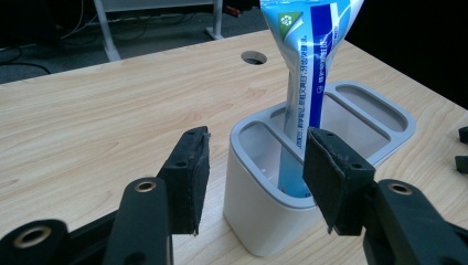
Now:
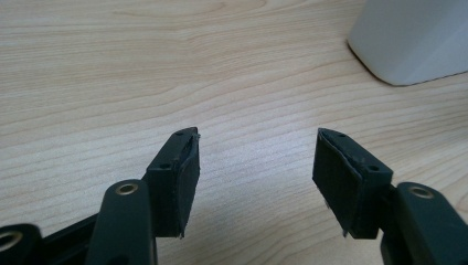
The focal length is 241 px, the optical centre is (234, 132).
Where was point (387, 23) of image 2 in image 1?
[241, 220]
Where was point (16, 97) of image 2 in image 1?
out of view
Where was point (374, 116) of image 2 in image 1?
out of view
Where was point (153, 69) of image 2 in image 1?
out of view
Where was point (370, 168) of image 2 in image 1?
on the gripper
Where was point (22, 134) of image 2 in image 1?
out of view
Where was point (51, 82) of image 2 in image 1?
out of view
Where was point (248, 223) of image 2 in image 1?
out of view
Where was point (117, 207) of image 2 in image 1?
on the gripper
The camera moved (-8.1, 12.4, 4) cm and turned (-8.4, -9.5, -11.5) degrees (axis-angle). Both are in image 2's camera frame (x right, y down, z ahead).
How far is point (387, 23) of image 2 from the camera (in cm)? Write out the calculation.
Match in image 1: (241, 220)
Lens distortion: small
With the camera's turn undone = (241, 220) rotated by (8.4, 9.5, 11.5) degrees = (266, 186)
Disparity in y = 186 − 23 = 163 px
Pixels from centre = 186 − 132 = 54 px
Depth = (focal length × move down − pixels from centre × move ahead) / disparity = (241 × 12.4 − 54 × 4) / 163 = (2988.4 − 216) / 163 = 2772.4 / 163 = 17.0 cm
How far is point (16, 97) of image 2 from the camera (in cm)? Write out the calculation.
Match in image 1: out of view, so can't triangulate
Depth by eye ≈ 14.8 cm
